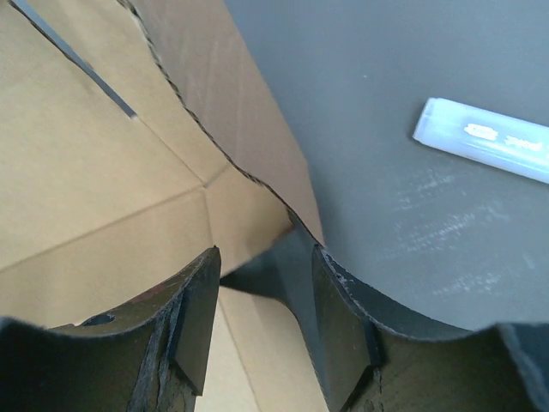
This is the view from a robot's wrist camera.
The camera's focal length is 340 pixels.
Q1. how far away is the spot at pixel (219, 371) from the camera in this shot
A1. 7.8 inches

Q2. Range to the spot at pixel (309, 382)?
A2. 7.3 inches

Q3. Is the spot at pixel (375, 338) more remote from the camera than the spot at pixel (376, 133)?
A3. nope

